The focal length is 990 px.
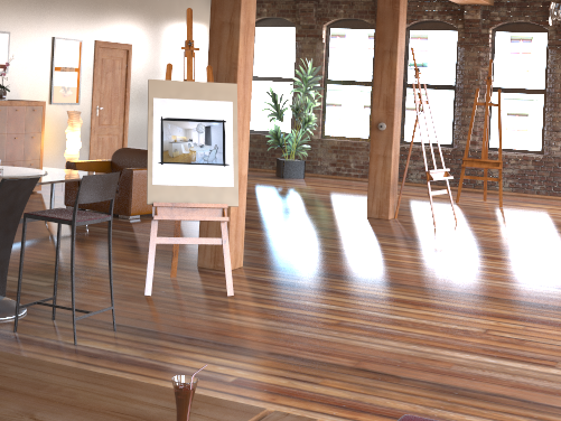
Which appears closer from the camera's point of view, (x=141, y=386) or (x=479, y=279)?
(x=141, y=386)

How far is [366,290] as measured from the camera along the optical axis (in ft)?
26.1

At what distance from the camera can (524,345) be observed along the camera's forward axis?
21.5 feet

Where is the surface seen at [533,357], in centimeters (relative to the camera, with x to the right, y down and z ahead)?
(152, 87, 626)

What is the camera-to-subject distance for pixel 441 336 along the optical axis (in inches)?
261

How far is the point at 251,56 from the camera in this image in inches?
329

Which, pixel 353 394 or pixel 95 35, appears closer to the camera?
pixel 353 394

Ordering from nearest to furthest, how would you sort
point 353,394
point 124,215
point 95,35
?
point 353,394 < point 124,215 < point 95,35

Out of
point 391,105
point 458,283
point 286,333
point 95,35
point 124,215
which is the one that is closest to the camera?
point 286,333

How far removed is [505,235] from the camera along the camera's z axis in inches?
457

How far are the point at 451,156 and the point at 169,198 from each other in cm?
1026

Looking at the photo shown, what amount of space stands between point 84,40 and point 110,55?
75 cm

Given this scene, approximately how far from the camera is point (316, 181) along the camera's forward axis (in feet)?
55.2

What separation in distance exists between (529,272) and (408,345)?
128 inches

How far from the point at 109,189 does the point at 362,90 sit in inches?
472

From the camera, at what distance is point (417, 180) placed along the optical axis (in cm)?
1716

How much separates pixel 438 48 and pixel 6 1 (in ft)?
25.2

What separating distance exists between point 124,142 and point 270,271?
25.0 ft

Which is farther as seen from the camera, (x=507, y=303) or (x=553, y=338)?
(x=507, y=303)

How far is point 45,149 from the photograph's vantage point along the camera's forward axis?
1370 centimetres

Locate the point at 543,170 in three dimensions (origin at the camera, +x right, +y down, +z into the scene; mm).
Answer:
(4228, -659, 16323)

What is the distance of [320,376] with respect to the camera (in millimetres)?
5546

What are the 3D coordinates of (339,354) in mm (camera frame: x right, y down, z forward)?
(344, 837, 6026)
